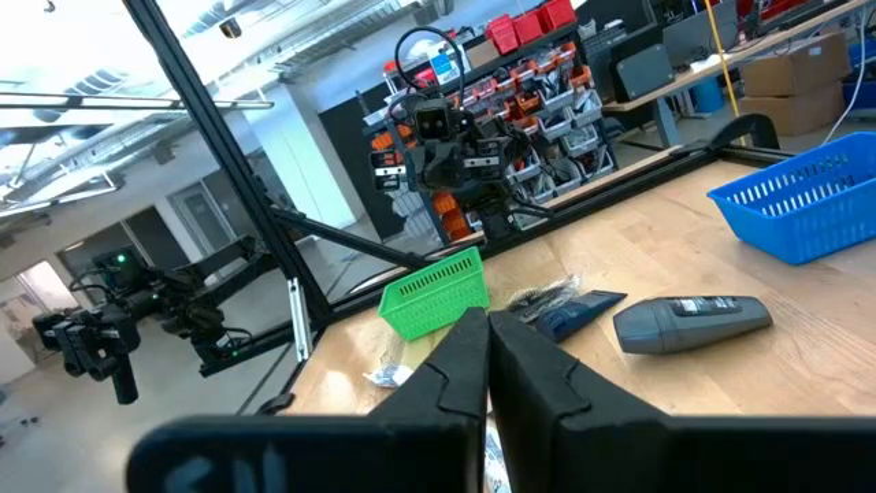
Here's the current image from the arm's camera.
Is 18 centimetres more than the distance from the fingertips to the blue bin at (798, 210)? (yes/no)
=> no
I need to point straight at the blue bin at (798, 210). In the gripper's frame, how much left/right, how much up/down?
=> right: 28.5 centimetres / down: 4.1 centimetres
